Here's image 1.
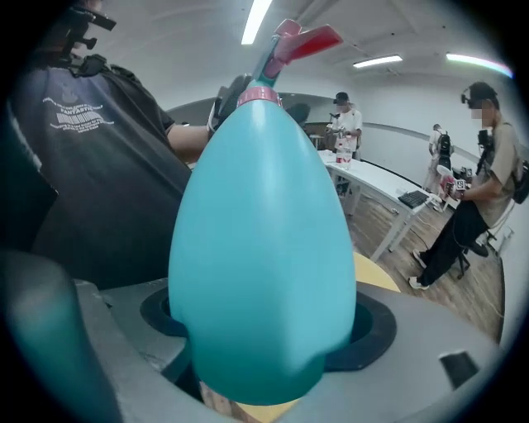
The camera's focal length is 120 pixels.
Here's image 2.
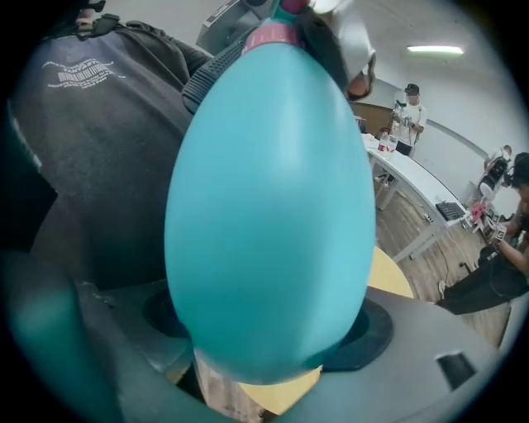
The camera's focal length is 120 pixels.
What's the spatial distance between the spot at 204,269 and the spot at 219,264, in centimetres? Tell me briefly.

Estimated: 2.1 centimeters.

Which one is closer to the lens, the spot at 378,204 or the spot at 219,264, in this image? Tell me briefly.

Closer: the spot at 219,264

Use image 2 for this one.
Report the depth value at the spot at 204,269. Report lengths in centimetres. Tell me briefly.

Roughly 8.5 centimeters.

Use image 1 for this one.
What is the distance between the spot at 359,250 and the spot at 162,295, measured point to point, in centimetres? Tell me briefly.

182.5 centimeters

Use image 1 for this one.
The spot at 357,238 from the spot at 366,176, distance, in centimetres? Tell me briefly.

That's roughly 90.2 centimeters.

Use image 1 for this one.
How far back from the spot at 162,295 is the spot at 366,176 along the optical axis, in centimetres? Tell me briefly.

I'd say 90.1 centimeters.

